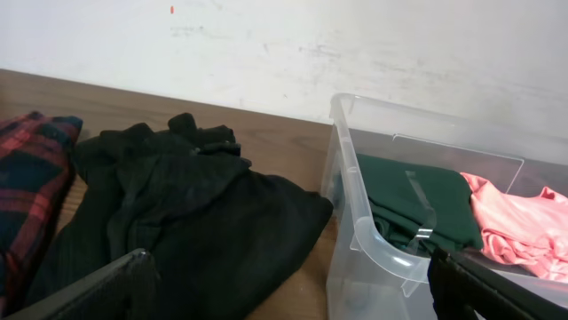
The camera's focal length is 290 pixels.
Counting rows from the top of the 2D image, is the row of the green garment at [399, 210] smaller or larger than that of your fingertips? Smaller
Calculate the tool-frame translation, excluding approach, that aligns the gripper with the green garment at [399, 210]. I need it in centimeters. Right: 12cm and down: 11cm
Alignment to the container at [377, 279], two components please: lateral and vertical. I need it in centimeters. Right: 6cm and down: 7cm
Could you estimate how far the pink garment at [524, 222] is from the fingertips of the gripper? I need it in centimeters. 38cm
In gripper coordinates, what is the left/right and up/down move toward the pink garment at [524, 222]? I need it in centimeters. Right: 29cm and down: 14cm
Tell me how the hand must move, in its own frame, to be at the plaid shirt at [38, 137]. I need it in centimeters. Left: 28cm, down: 5cm and forward: 23cm
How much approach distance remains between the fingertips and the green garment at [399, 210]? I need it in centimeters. 18cm
